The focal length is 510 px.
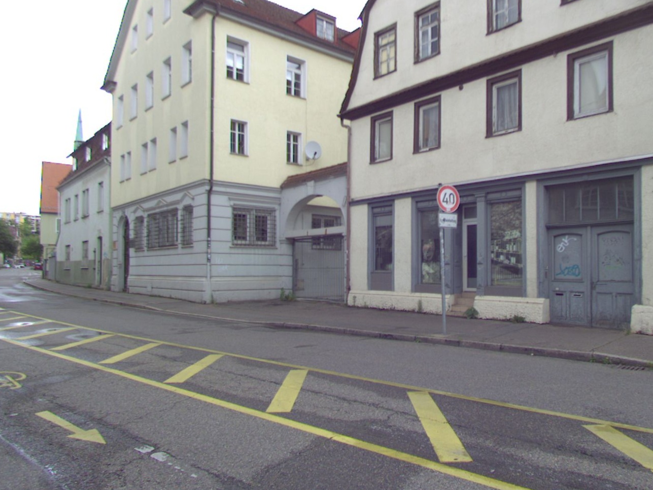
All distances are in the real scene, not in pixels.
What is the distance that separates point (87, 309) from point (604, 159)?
17.5 metres

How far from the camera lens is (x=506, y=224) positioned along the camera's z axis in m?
13.1

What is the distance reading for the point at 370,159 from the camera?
55.9 feet

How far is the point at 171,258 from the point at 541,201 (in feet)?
50.9

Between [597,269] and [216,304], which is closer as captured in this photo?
[597,269]

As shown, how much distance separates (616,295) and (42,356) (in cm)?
1129

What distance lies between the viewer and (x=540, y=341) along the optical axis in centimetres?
937

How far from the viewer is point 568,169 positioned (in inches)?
448

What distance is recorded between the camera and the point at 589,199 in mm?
13809

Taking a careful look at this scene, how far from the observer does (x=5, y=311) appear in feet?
59.6

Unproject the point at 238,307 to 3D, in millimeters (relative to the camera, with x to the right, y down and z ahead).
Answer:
(-3054, 2172, 18202)

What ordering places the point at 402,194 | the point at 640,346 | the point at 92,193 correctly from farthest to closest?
1. the point at 92,193
2. the point at 402,194
3. the point at 640,346

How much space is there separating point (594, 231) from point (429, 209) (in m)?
5.01

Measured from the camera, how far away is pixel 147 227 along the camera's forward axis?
2444 cm

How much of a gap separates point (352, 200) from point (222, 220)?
548 centimetres

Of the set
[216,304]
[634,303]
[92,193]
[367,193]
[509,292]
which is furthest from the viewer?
[92,193]

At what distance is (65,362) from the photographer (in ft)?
26.9

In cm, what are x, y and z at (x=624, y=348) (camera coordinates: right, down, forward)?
(538, 181, 866)

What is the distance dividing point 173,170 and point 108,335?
1153 centimetres

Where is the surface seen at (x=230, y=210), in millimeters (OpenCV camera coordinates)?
(-3695, -1274, 20126)

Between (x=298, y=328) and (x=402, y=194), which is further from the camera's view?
(x=402, y=194)

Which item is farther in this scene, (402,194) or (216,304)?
(216,304)

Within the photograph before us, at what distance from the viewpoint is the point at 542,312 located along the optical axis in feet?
38.7
